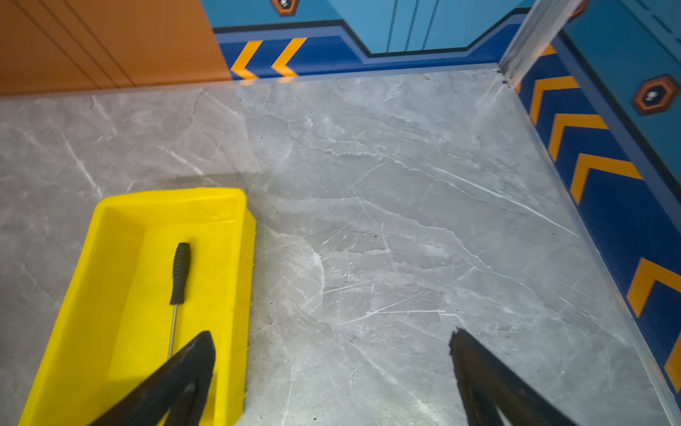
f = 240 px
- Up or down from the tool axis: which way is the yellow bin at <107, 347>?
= down
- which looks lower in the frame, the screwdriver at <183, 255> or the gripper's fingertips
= the gripper's fingertips
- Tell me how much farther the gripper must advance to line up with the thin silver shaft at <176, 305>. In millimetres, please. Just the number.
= 160
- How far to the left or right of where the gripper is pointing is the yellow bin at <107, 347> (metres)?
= 0.270 left
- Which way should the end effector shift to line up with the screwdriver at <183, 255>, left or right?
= left
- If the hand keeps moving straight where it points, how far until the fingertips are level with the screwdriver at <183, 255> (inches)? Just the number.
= 7.9
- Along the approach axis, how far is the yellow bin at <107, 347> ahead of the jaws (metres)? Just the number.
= 0.127
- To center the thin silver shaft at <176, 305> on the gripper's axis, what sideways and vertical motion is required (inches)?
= 7.8 left, 6.1 down
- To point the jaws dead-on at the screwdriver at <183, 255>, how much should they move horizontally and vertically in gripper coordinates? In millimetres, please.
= 198 left, 111 down
